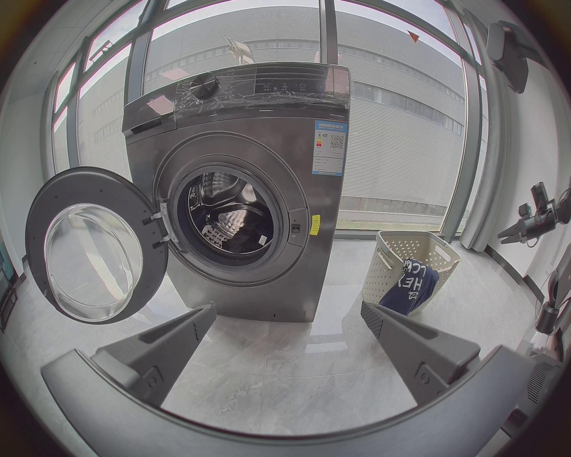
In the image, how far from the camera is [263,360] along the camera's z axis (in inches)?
18.23

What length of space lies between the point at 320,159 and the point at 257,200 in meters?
0.384

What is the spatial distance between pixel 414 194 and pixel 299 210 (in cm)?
139.1

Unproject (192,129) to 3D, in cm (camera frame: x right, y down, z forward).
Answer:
(-20.4, -21.8, 27.5)

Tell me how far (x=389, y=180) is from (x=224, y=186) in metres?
1.221

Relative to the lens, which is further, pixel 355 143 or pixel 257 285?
pixel 355 143

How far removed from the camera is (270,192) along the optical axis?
347 millimetres

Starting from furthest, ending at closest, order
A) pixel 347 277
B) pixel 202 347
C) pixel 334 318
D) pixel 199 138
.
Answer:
pixel 347 277 → pixel 334 318 → pixel 202 347 → pixel 199 138

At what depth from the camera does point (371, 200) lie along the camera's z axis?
1180mm

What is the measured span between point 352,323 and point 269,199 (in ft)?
2.119

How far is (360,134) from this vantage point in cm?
94.0

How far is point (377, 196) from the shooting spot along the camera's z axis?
1159 millimetres

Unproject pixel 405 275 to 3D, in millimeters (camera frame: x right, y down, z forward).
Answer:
(381, 151, 401)

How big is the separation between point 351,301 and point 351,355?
28.1 cm

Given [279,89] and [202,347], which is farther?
[202,347]

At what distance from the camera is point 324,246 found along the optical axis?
40.3cm

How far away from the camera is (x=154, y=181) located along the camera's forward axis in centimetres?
33.8

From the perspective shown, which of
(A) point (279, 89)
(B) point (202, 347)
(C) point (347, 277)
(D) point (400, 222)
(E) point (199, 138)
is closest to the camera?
(A) point (279, 89)

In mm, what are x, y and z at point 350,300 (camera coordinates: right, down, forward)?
(333, 370, 710)

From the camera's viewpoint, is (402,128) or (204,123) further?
(402,128)

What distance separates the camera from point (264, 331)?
573 millimetres

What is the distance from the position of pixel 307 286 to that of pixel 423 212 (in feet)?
4.991

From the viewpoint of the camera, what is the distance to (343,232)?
124.1 centimetres
